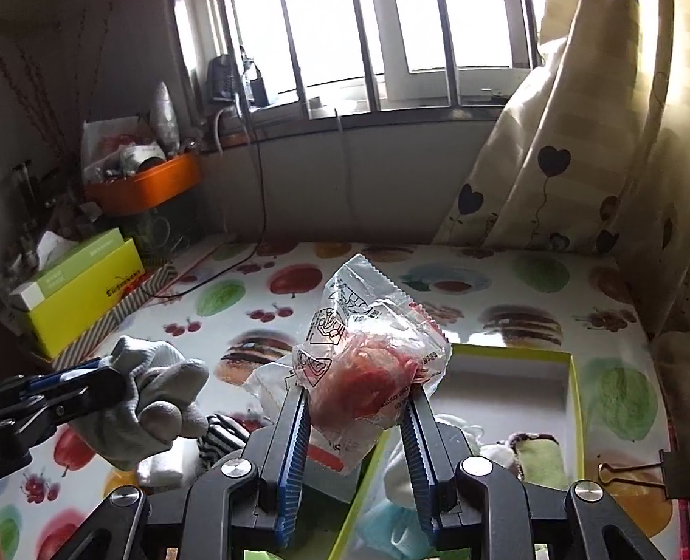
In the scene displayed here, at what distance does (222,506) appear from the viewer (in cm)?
6.3

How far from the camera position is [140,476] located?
10.68 inches

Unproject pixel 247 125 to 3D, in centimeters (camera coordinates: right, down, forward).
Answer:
(-20.4, -32.4, 71.5)

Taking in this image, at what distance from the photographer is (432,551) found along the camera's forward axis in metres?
0.186

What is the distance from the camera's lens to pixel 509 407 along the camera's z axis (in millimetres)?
298

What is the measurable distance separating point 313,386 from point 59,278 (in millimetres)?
634

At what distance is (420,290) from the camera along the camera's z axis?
0.502 m

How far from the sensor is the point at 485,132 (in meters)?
0.534

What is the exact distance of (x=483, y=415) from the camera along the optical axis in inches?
11.73

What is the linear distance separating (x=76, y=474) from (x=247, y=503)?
1.279 ft

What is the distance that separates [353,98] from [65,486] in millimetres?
740

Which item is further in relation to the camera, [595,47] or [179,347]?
[179,347]

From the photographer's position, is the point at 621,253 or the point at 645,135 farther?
the point at 621,253

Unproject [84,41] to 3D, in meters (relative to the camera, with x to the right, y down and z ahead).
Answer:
(-0.705, -0.658, 0.669)

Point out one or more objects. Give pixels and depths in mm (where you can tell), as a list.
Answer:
- yellow-green box (572, 373): 279 mm
- clear crinkly plastic bag (371, 367)

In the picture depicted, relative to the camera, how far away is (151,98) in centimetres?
72.5

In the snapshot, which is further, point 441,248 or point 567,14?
point 441,248

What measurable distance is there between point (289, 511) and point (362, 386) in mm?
43
